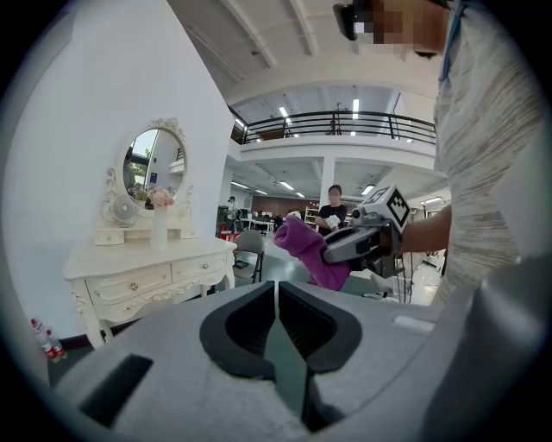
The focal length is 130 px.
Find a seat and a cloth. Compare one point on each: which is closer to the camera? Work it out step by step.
Seat: at (250, 242), depth ≈ 152.3 cm
Cloth: at (304, 243), depth ≈ 16.8 cm
Comparison: 16.8 < 152.3
Answer: cloth
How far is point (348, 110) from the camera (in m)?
2.582
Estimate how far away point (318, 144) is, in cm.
244.8
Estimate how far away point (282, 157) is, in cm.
282.5
